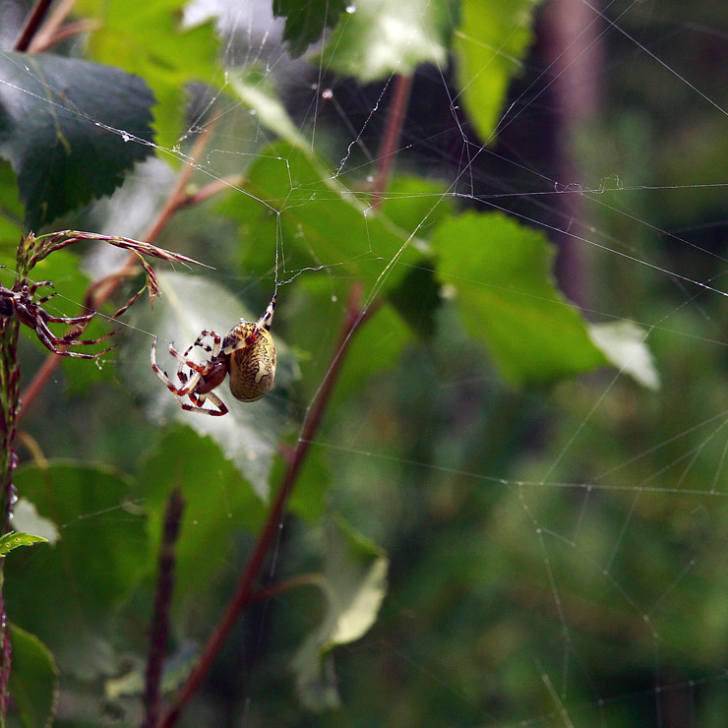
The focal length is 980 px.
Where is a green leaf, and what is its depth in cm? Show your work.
Location: (182, 329)
Edge pixels: (159, 272), (268, 495)
Apparent span = √((268 - 159)² + (495 - 272)²) = 248 px
True span ≈ 5.1 cm
Depth = focal length × true span / apparent span = 980 × 5.1 / 248 = 20.2 cm
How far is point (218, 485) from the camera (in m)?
0.239
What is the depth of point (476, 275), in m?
0.237
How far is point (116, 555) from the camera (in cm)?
20.7
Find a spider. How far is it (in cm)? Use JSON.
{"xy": [38, 315], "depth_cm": 15.0}
